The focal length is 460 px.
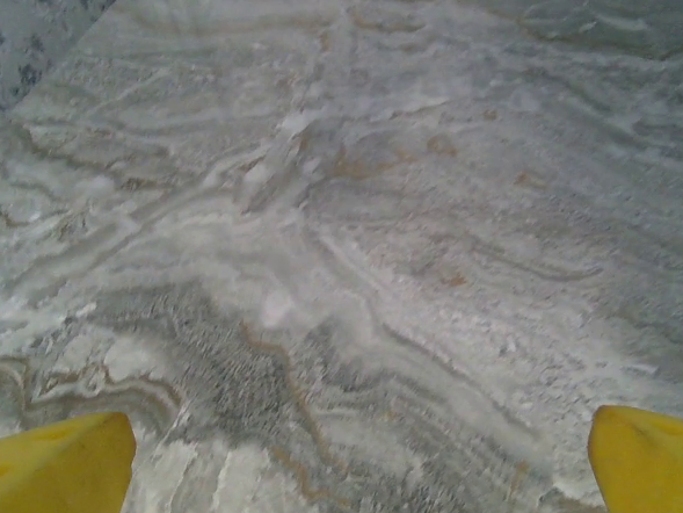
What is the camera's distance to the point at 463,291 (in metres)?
0.163

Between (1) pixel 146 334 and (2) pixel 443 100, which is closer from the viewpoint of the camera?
(1) pixel 146 334

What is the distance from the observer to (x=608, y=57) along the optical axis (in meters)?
0.245

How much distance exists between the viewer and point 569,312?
0.156m

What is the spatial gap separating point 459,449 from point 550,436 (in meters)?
0.027

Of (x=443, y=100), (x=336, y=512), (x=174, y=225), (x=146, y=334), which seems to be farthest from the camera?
(x=443, y=100)

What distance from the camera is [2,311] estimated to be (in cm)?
16.8

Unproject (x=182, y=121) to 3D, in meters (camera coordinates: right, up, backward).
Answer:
(-0.081, 0.069, -0.233)

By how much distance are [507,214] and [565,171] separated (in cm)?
3.8

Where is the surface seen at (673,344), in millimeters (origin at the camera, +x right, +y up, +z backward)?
(109, -29, -146)

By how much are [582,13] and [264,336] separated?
0.892 ft

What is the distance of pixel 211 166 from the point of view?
210 millimetres

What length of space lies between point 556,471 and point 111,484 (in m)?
0.114

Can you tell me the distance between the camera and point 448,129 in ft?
0.712

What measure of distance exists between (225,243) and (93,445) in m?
0.108

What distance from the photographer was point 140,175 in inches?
8.25

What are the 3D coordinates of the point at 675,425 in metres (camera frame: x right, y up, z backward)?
(0.059, -0.030, -0.078)

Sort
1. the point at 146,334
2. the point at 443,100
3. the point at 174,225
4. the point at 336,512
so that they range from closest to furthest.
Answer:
the point at 336,512 → the point at 146,334 → the point at 174,225 → the point at 443,100

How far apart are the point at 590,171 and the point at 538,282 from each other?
6.7 centimetres

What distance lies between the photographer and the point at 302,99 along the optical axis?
0.782 feet

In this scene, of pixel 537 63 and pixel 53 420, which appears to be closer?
pixel 53 420

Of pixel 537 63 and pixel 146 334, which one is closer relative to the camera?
pixel 146 334

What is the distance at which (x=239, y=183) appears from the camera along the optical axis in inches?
7.97
